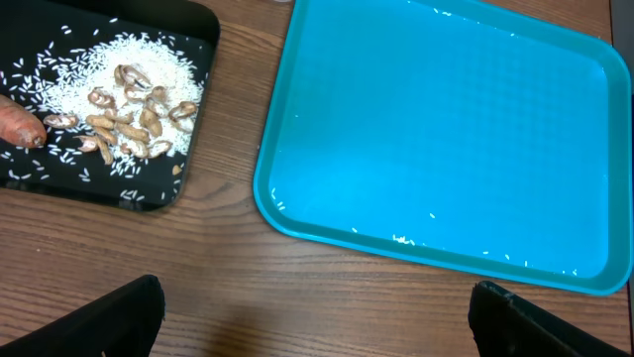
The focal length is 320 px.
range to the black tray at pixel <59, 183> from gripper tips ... 28.3cm
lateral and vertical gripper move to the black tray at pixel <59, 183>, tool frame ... left by 22.0cm, down by 5.1cm
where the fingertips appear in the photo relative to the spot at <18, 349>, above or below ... above
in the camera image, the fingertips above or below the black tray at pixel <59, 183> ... below
